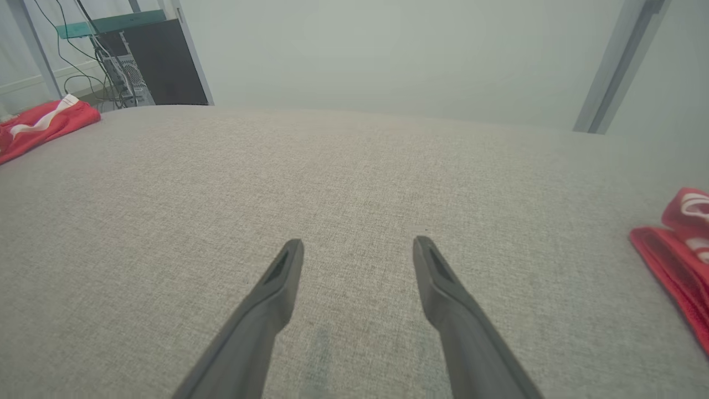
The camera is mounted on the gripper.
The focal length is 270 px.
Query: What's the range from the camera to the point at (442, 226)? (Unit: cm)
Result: The depth is 17.7 cm.
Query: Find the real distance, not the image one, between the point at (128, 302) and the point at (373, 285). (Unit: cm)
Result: 13.9 cm
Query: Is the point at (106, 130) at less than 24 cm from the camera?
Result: No
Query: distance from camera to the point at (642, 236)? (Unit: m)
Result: It's about 0.156 m away.
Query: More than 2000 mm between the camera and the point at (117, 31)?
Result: No
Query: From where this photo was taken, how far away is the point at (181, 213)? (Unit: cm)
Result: Around 20.4 cm.
